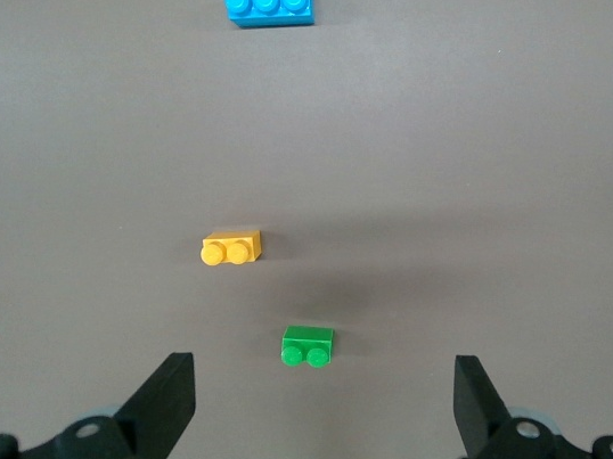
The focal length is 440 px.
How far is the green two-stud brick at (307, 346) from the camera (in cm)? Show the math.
Actual span ≈ 6.3 cm
Opposite edges: (282, 344), (330, 348)
Apparent span = sqrt((330 - 282)^2 + (348 - 344)^2) = 48 px
Distance = focal length * actual span / apparent span = 440 * 6.3 / 48 = 57.8 cm
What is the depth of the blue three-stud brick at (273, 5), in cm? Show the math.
Actual span ≈ 9.5 cm
Opposite edges: (227, 8), (312, 4)
Apparent span = sqrt((312 - 227)^2 + (8 - 4)^2) = 85 px
Distance = focal length * actual span / apparent span = 440 * 9.5 / 85 = 49.2 cm
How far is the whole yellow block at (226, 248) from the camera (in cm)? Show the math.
Actual span ≈ 6.9 cm
Opposite edges: (201, 249), (260, 247)
Apparent span = sqrt((260 - 201)^2 + (249 - 247)^2) = 59 px
Distance = focal length * actual span / apparent span = 440 * 6.9 / 59 = 51.5 cm
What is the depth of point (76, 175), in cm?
56.8
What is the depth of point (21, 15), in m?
0.536
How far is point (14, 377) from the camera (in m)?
0.616
